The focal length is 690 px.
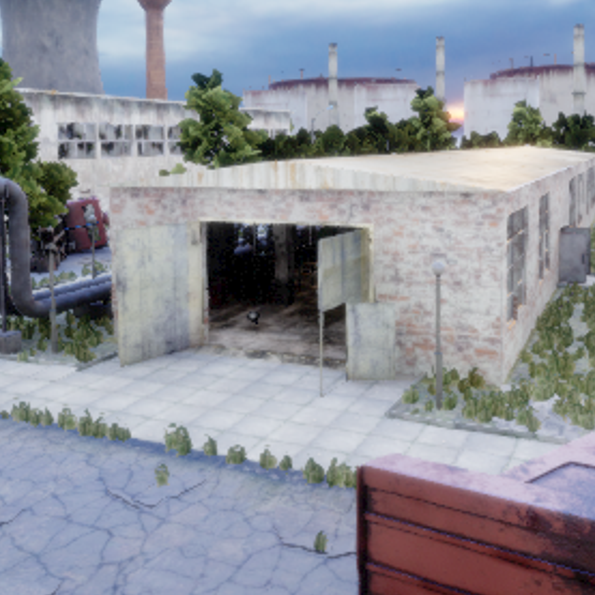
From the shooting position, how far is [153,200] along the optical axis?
71.3ft

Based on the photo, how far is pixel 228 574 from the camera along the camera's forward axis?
35.8 feet

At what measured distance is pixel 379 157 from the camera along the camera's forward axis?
80.5ft

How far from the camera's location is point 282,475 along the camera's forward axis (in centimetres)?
1378

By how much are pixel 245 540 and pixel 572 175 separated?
2931cm

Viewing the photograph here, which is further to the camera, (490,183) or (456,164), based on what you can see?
(456,164)

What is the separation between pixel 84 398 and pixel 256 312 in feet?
25.1

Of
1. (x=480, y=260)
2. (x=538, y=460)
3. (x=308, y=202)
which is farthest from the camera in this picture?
(x=308, y=202)

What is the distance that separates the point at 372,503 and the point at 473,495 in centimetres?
108

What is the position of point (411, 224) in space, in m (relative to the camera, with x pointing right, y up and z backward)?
(3.06, 2.02, -18.07)

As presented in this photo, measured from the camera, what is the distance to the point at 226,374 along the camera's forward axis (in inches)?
769

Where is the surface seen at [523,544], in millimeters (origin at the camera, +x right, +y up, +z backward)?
(1982, -2089, -6282)

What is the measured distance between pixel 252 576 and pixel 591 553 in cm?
605

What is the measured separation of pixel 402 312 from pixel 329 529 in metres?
7.93

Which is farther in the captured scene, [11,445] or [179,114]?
[179,114]

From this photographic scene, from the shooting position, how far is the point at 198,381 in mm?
19109

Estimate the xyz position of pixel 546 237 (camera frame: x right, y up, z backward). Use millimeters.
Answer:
(9939, 2474, -26674)

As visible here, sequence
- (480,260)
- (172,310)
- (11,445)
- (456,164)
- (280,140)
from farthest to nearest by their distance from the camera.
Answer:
1. (280,140)
2. (456,164)
3. (172,310)
4. (480,260)
5. (11,445)

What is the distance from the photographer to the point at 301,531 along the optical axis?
1191cm

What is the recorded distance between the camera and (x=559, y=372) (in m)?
18.6

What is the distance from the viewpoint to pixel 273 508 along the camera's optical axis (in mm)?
12660

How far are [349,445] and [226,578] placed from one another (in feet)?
15.5

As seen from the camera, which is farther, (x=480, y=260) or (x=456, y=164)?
(x=456, y=164)
